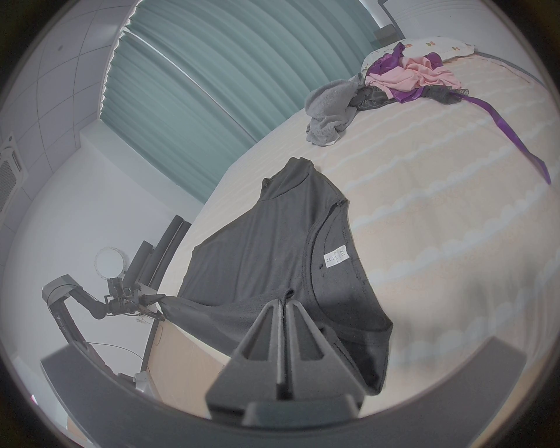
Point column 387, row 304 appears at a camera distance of 4.4 in.
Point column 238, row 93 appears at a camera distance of 47.4 in.
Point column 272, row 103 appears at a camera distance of 49.4 in.
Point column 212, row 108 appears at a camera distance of 52.8 in.
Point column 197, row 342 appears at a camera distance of 9.9 in.
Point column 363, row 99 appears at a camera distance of 13.2 in.
